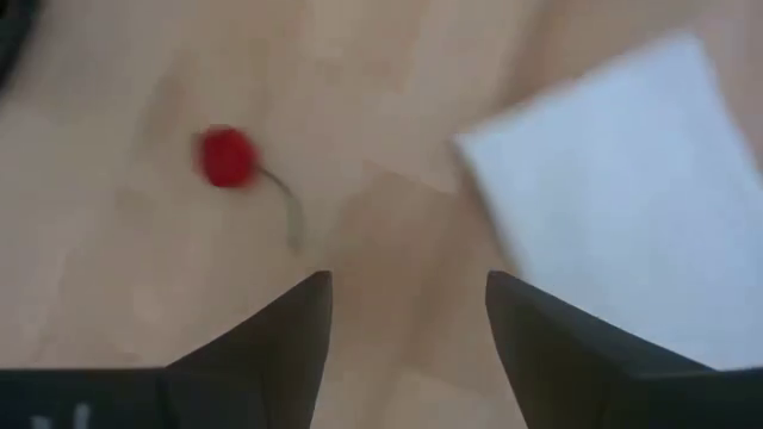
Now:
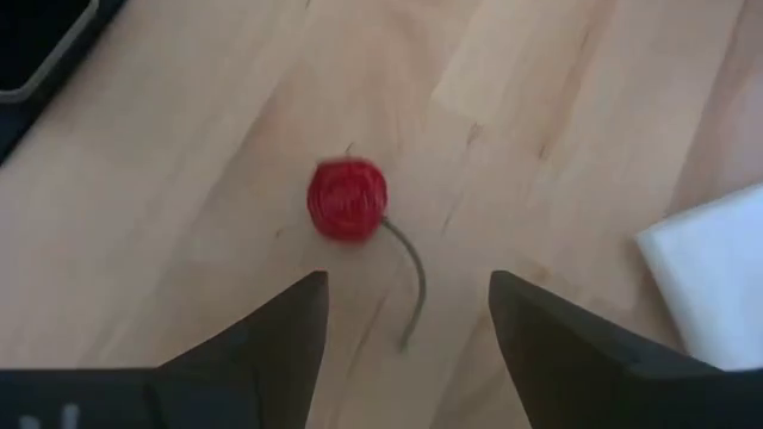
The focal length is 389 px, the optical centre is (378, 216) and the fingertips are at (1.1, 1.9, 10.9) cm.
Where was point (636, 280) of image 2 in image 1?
[458, 173]
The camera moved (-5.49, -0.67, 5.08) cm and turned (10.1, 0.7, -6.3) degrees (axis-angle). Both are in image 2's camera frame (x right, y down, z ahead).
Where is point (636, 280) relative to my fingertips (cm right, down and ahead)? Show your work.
In image 1: (458, 173)
Lens distortion: small
Corrected for the turn = (458, 173) rotated by (-10.1, -0.7, 6.3) degrees = (453, 250)
Shift in x = 453 − 636 = -183 px
Pixels from centre = 453 − 378 = 75 px
Depth = (focal length × move right − pixels from centre × move ahead) ÷ shift = (389 × (-5.49) − 75 × 5.08) ÷ (-183) = (-2135.61 − 381) ÷ (-183) = -2516.61 ÷ (-183) = 13.8 cm
Right of the camera = (x − centre x) × depth ÷ focal length = (636 − 378) × 13.8 ÷ 389 = 9.2 cm
Down from the camera = (y − centre y) × depth ÷ focal length = (280 − 216) × 13.8 ÷ 389 = 2.3 cm
Offset = (right, down, depth) − fingertips = (9.2, 2.3, 13.8) − (1.1, 1.9, 10.9) = (8.1, 0.4, 2.9) cm
Between the fingers? no
